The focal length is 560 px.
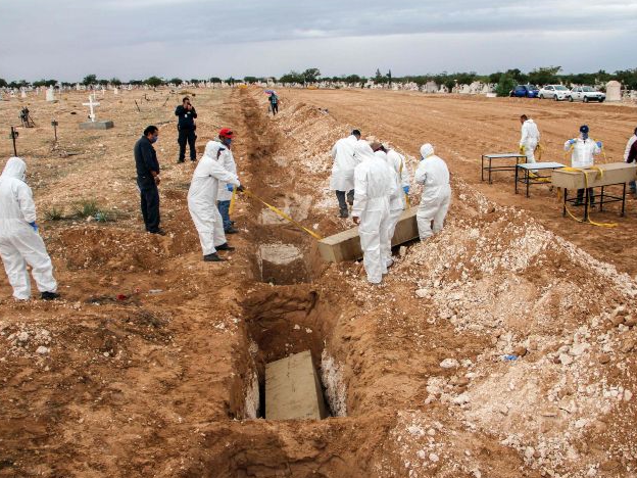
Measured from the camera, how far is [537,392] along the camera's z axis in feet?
18.0

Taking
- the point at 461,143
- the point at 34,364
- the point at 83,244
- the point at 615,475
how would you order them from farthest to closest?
the point at 461,143, the point at 83,244, the point at 34,364, the point at 615,475

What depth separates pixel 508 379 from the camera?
5.82m

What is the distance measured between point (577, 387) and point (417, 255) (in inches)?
167

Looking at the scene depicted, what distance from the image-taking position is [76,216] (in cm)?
1143

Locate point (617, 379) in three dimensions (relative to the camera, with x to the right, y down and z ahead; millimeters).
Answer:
(2792, 1313, 5149)

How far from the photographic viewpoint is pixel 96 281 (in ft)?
29.2

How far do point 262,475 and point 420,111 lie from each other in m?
27.8

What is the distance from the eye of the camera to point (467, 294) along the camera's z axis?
800cm

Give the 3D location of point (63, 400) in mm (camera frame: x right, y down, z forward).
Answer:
(-2534, 1613, 5759)

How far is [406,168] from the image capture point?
14974 millimetres

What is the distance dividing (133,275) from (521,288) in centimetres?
606

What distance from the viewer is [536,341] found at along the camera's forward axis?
6.45 metres

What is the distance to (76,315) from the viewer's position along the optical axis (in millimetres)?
7087

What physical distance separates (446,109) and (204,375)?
28.6 meters

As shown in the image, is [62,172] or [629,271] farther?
[62,172]

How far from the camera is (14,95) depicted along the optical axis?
63.0m

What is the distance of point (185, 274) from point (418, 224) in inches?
158

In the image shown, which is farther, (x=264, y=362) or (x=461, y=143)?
(x=461, y=143)

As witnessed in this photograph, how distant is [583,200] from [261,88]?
6453cm

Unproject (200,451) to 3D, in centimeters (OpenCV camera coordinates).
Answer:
(-113, 204, 547)

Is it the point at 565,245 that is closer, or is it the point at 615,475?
the point at 615,475

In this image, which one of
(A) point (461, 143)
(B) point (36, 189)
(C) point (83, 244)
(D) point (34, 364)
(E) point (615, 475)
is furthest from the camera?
(A) point (461, 143)
